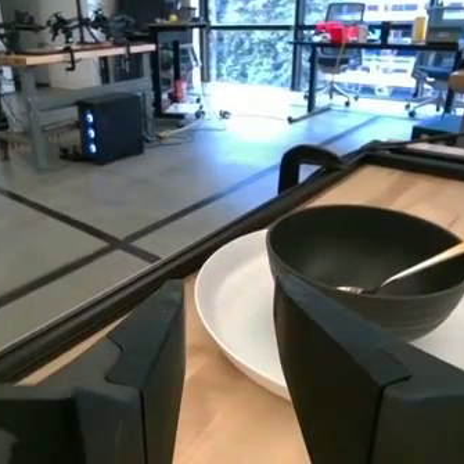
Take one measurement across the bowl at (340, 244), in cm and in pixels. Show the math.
Actual size ≈ 13.8 cm
Edges: (286, 216), (459, 301)
Apparent size = √((459 − 286)² + (301 − 216)²) = 193 px
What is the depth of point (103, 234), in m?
2.311
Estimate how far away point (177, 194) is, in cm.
277.7
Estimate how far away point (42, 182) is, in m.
3.060
